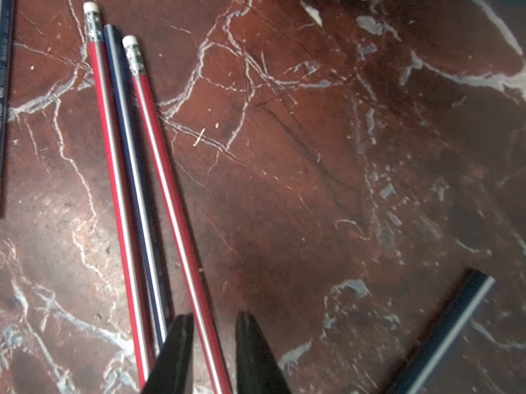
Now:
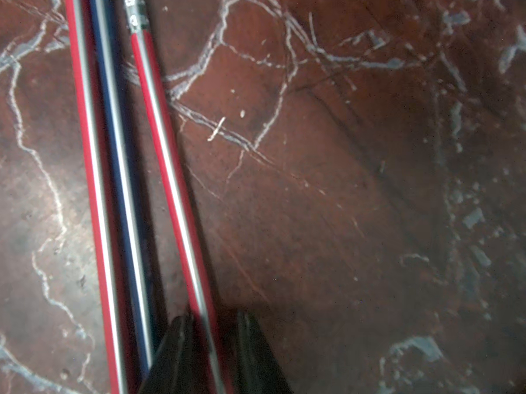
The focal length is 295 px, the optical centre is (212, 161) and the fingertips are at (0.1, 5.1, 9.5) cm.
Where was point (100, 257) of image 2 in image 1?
[121, 233]
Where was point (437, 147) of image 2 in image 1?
[357, 141]
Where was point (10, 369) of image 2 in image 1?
[59, 316]
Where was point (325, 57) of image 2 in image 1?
[274, 82]
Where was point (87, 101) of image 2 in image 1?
[108, 123]
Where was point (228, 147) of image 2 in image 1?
[207, 150]
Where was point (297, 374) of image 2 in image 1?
[265, 310]
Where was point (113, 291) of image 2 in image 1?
[130, 256]
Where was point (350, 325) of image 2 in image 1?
[300, 273]
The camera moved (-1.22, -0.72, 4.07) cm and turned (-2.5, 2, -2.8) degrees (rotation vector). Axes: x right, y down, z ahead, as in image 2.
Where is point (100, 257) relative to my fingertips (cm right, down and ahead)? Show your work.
In image 1: (121, 233)
Lens distortion: small
With the camera's turn undone = (121, 233) rotated by (2.5, -2, 2.8) degrees = (107, 215)
Shift in y = 215 - 257 = -42 px
Pixels from centre = 215 - 161 = 54 px
Depth = (focal length * move down - pixels from centre * move ahead) / shift = (295 * (-0.72) - 54 * 4.07) / (-42) = (-212.4 - 219.78) / (-42) = -432.18 / (-42) = 10.3 cm
Right of the camera ≈ -3.9 cm
Down from the camera ≈ 3.1 cm
Offset = (right, down, depth) - fingertips = (-3.9, 3.1, 10.3) - (0.1, 5.1, 9.5) = (-4.0, -2.0, 0.8) cm
Is that point where the fingertips would close? no
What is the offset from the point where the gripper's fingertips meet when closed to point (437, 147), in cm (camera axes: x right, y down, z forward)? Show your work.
In image 1: (357, 141)
Lens distortion: small
With the camera's turn undone = (357, 141) rotated by (2.5, -2, 2.8) degrees = (346, 135)
Shift in x = 346 - 437 = -91 px
Pixels from centre = 346 - 212 = 134 px
Depth = (focal length * move right - pixels from centre * move ahead) / shift = (295 * (-1.22) - 134 * 4.07) / (-91) = (-359.9 - 545.38) / (-91) = -905.28 / (-91) = 9.9 cm
Right of the camera = (x - centre x) * depth / focal length = (437 - 212) * 9.9 / 295 = 7.6 cm
Down from the camera = (y - centre y) * depth / focal length = (147 - 161) * 9.9 / 295 = -0.5 cm
Offset = (right, down, depth) - fingertips = (7.6, -0.5, 9.9) - (0.1, 5.1, 9.5) = (7.5, -5.6, 0.4) cm
Is that point where the fingertips would close? no
